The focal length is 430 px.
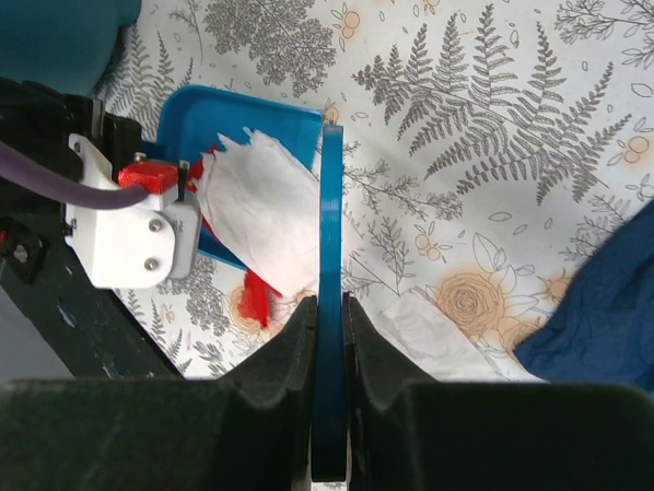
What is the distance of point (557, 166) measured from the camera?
0.233 meters

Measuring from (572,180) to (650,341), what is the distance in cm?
9.3

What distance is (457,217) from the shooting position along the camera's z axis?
26.2 cm

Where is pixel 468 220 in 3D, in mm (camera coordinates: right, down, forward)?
(86, -15, 259)

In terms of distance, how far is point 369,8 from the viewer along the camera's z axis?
0.885 feet

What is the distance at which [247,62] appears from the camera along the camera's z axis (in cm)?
31.7

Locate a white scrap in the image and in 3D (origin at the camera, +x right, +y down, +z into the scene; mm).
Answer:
(432, 332), at (68, 56, 275)

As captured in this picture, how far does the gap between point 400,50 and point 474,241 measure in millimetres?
125

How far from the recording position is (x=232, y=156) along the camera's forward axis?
0.312 meters

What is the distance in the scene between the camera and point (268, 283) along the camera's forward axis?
0.327m

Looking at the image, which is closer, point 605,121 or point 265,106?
point 605,121

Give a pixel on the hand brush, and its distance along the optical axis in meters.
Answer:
(331, 224), 0.146 meters

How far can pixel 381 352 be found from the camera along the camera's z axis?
0.314 feet

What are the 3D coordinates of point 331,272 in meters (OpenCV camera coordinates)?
(0.002, 0.009, 0.149)

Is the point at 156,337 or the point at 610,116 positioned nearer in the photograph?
the point at 610,116

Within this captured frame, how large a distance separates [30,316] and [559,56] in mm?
577

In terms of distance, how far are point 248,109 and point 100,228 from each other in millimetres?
163

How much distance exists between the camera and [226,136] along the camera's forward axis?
0.324m

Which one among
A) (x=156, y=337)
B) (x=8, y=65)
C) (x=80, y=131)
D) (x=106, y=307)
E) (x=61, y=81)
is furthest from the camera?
(x=106, y=307)
